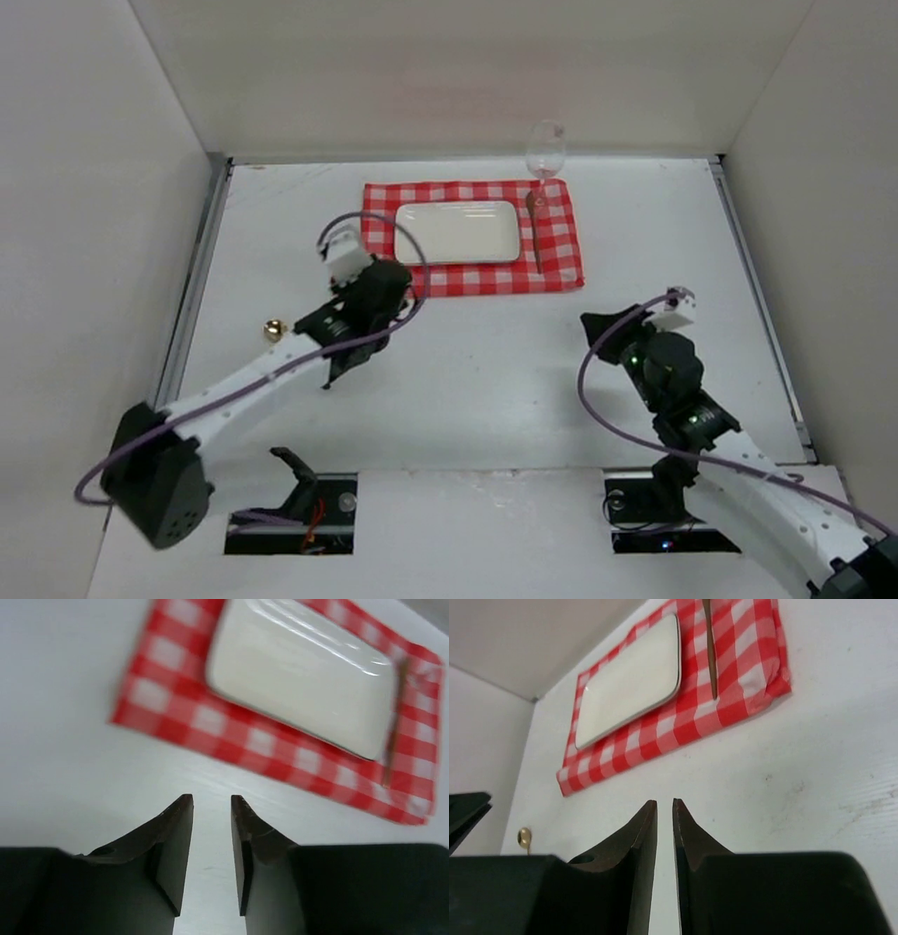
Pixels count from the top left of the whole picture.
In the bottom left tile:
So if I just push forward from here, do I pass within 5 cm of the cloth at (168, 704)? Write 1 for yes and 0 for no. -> 0
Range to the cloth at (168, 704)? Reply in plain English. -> Looks like 27.6 cm.
